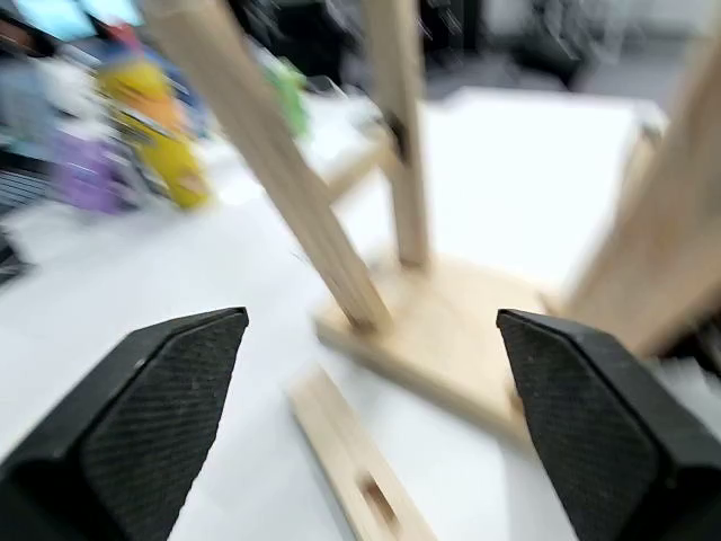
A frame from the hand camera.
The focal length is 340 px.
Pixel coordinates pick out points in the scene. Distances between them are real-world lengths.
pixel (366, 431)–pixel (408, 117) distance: 7.9 in
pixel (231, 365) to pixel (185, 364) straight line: 0.9 in
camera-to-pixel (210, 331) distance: 3.2 in
